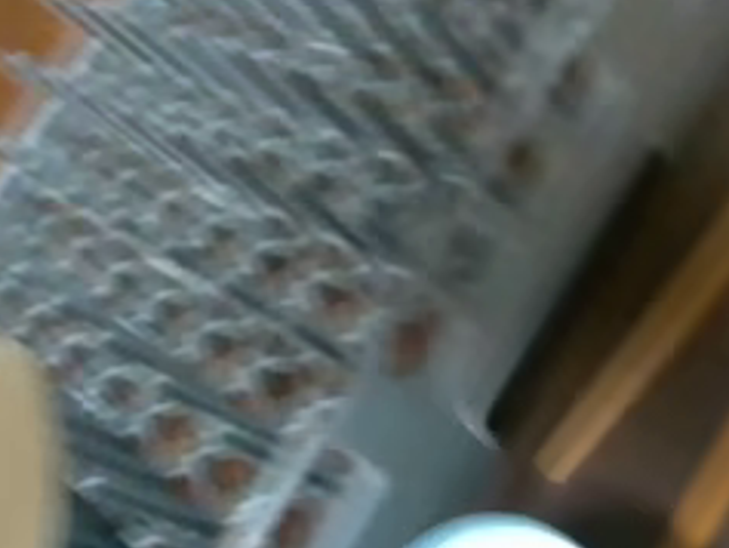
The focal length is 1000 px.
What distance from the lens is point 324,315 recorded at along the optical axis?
52.6 cm

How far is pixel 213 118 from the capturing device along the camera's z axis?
64.9 cm

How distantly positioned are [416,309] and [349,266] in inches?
6.12

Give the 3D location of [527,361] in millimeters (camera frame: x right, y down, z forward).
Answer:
(71, 38, 423)

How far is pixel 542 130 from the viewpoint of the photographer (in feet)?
1.301

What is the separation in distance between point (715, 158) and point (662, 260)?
5.2 cm

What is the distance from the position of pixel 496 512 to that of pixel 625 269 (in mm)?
121

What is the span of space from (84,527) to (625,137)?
0.333 m

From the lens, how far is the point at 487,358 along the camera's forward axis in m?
0.410

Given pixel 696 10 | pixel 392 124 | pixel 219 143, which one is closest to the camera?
pixel 696 10

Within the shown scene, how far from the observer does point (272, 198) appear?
1.925 ft

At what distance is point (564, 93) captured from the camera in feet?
1.301

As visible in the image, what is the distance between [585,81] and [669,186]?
73mm

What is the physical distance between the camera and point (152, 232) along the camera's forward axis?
639 millimetres

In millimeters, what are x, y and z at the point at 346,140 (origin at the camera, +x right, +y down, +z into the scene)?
(-8, -73, 569)

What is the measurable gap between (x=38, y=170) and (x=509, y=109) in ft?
1.501

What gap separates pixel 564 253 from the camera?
0.419 meters

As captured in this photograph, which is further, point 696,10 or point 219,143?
point 219,143

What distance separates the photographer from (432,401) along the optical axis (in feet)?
1.307

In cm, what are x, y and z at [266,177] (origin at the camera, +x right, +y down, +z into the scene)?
(-5.5, -5.5, 59.8)

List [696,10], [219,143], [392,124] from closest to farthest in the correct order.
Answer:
1. [696,10]
2. [392,124]
3. [219,143]
